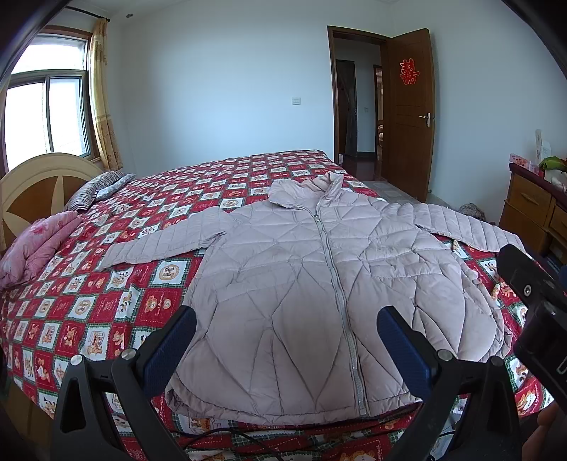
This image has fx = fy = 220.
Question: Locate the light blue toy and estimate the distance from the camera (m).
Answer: Not in frame.

Question: depth of the spot at x=242, y=284
Give it in m.
Answer: Roughly 0.334 m.

Question: Tell me how far it is between the pale quilted jacket at x=301, y=284 and the spot at x=398, y=210. Give it in m.
Answer: Roughly 0.345 m.

Question: Quick one: depth of the bed at x=106, y=301 in m?
Answer: Roughly 0.340 m.

